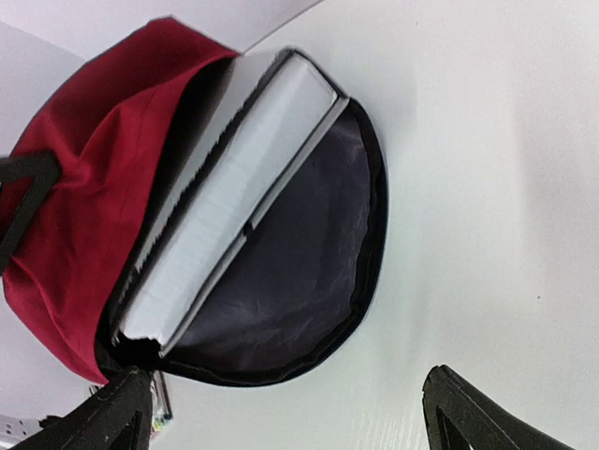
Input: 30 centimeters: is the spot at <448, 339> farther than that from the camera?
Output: no
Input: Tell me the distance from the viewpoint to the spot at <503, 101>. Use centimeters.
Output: 17.3 centimeters
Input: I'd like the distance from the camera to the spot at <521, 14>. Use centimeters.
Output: 17.0 centimeters
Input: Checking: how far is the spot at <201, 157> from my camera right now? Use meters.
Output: 0.151 meters
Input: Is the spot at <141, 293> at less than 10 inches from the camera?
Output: yes
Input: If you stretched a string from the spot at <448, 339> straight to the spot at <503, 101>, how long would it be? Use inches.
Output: 6.2 inches
